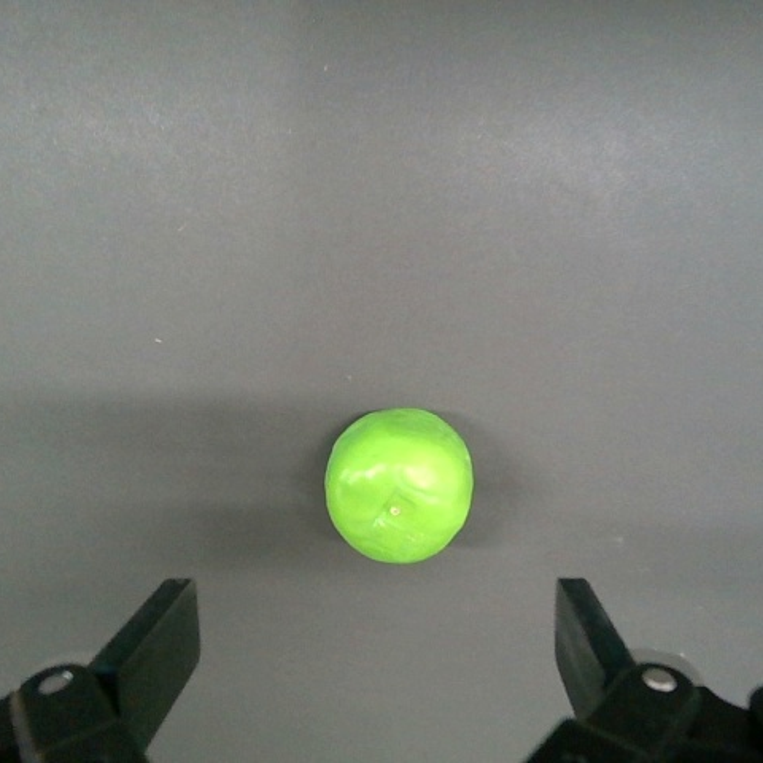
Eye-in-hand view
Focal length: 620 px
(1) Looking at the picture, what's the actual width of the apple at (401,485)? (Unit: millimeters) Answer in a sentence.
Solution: The true width of the apple at (401,485) is 75 mm.
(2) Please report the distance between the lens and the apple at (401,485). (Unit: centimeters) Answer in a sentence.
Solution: In camera coordinates, the apple at (401,485) has a depth of 29.6 cm.
